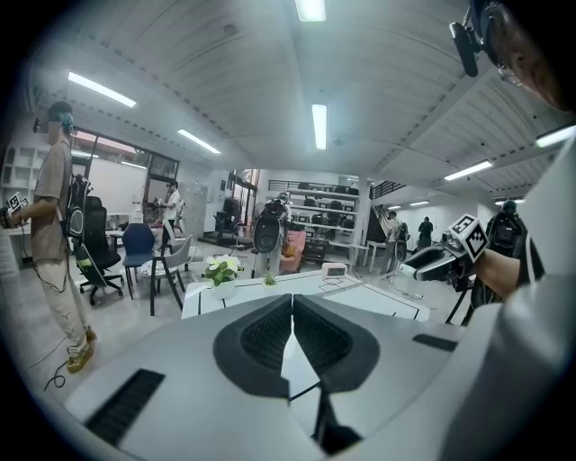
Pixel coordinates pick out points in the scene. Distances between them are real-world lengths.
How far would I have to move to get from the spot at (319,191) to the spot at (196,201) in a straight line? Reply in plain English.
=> Roughly 3.83 m in a straight line.
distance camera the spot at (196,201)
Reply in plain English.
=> It's 3.88 m away.
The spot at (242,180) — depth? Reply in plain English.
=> Its depth is about 4.86 m.
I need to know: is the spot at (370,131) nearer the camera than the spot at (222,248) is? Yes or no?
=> yes
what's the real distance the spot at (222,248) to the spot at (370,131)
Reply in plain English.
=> It comes to 4.37 m.
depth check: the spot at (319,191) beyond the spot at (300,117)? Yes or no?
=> yes
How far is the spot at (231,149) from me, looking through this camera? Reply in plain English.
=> 3.27 m.
